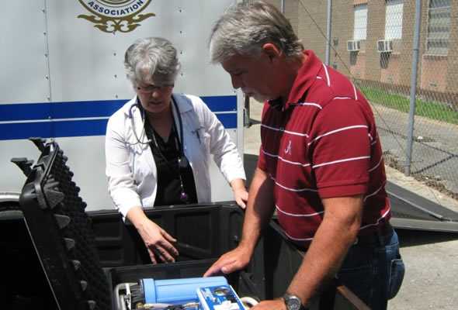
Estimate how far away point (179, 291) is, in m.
1.869
